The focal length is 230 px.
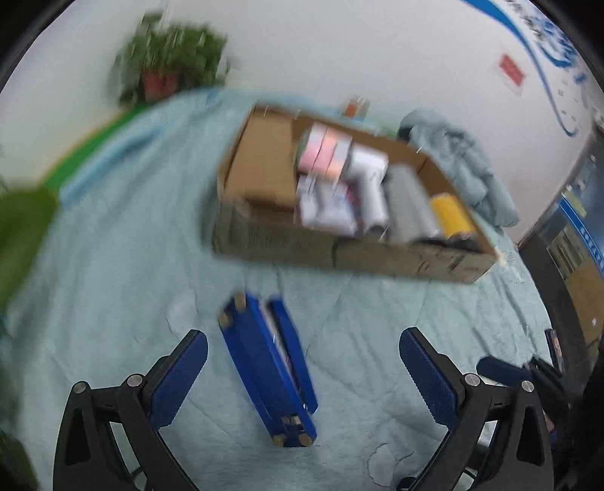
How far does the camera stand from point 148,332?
0.629ft

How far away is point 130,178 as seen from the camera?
29.8 centimetres

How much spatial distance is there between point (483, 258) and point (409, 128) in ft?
1.904

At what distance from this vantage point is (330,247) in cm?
26.8

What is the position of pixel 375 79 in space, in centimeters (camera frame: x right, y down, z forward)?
(32.7, -81.1, 76.3)

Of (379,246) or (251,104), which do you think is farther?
(251,104)

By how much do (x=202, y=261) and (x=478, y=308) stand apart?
0.456 meters

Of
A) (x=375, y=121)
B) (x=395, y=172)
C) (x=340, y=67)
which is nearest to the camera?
(x=395, y=172)

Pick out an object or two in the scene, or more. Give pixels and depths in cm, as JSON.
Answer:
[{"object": "box", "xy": [340, 253], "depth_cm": 27.7}, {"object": "stapler", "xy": [268, 362], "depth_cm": 18.4}]

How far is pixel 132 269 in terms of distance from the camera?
22.7cm

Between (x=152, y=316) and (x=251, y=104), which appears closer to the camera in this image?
(x=152, y=316)

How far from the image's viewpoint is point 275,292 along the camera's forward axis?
26.7 centimetres

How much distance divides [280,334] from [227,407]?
90mm

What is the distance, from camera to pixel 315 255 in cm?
28.0

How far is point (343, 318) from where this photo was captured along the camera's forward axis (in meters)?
0.267

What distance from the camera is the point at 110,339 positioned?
170 mm

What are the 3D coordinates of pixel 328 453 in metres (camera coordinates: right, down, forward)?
(0.026, 0.180, 0.163)

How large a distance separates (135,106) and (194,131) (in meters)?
0.503
